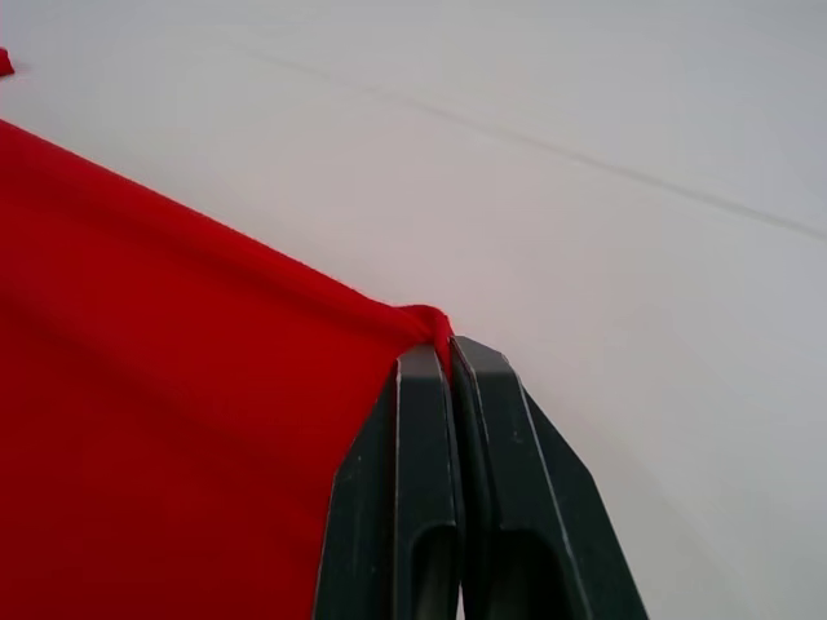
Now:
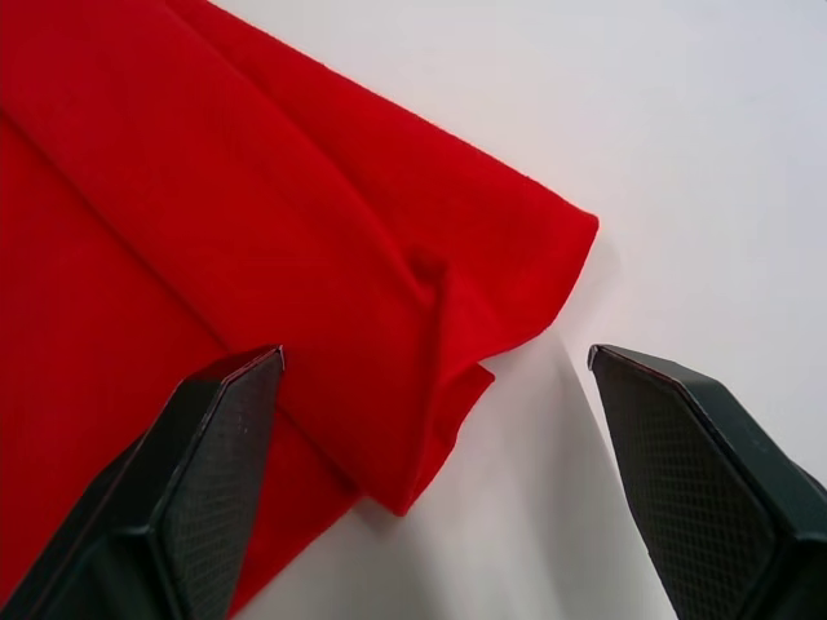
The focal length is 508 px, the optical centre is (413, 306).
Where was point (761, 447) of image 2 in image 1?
on the gripper
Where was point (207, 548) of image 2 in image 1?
on the gripper
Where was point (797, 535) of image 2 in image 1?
on the gripper
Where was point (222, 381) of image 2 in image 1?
on the gripper
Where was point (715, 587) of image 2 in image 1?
on the gripper
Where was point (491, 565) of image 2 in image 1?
out of view
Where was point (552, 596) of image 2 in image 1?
out of view
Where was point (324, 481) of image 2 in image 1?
out of view
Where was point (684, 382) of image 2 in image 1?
on the gripper
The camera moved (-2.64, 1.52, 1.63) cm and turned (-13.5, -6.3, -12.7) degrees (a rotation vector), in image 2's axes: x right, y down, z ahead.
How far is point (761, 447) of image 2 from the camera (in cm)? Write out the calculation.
In image 1: it moves with the camera, so can't triangulate
Estimated depth ≈ 6.1 cm
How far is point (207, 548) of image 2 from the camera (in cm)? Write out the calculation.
In image 1: it moves with the camera, so can't triangulate
Estimated depth ≈ 6.3 cm
